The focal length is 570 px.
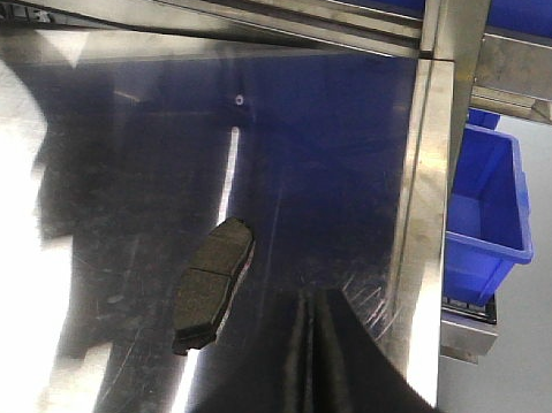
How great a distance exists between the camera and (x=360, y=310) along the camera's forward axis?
384 millimetres

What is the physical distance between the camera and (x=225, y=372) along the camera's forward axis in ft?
1.164

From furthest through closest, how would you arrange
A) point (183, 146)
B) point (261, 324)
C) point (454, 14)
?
point (454, 14) > point (183, 146) > point (261, 324)

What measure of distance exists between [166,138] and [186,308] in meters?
0.208

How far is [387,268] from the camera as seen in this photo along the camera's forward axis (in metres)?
0.408

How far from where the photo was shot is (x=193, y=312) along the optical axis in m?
0.372

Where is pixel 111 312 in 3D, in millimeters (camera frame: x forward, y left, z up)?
(389, 109, -70)

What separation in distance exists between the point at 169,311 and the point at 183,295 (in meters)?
0.016

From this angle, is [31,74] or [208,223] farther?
[31,74]

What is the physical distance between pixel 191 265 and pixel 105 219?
3.80 inches

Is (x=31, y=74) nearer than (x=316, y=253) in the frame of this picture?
No

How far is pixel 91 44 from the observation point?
2.187ft

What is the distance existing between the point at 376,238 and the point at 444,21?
0.293 metres

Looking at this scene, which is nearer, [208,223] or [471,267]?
[208,223]

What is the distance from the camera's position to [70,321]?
1.264 ft

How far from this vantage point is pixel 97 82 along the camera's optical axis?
1.989ft

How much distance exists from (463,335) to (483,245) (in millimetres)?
190

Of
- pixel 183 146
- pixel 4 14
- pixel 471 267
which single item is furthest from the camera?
pixel 471 267

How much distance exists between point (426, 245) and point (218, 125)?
0.233m

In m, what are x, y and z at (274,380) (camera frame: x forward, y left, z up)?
(0.082, 0.000, -0.025)

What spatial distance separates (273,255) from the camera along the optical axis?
42.1 cm

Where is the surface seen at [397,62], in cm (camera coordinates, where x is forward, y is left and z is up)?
(61.9, -13.3, 15.9)

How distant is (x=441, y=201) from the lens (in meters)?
0.459
